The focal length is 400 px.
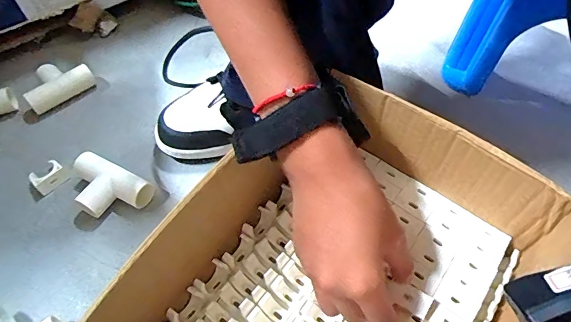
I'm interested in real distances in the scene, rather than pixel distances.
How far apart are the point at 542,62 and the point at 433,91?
15.4 cm

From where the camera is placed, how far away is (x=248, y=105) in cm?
41.0

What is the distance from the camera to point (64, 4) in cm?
54.2

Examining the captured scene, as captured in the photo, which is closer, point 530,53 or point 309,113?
point 309,113

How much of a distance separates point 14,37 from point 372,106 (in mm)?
495

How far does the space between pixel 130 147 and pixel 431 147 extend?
1.106 feet

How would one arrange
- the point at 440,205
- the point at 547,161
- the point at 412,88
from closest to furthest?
1. the point at 440,205
2. the point at 547,161
3. the point at 412,88

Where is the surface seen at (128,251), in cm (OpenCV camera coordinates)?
(-15.5, 8.9, 39.5)

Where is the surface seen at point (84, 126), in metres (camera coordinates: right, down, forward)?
(-0.247, -0.042, 0.491)

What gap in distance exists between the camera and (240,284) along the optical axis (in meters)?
0.354

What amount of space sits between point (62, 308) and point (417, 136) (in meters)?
0.349

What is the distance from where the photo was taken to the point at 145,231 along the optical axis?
0.406m

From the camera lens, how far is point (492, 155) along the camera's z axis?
0.974 feet

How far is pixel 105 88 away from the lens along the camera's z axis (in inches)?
20.64

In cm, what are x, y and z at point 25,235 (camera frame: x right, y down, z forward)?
(-26.5, 7.6, 40.7)

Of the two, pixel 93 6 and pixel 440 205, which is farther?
pixel 93 6

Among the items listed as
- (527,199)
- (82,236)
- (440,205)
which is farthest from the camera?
(82,236)

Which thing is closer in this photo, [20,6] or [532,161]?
[532,161]

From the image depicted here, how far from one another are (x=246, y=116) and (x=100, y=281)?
211 mm

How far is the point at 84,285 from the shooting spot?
0.374 m

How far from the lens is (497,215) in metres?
0.334

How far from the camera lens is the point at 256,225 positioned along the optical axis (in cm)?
38.6

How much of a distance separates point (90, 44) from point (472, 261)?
558 mm
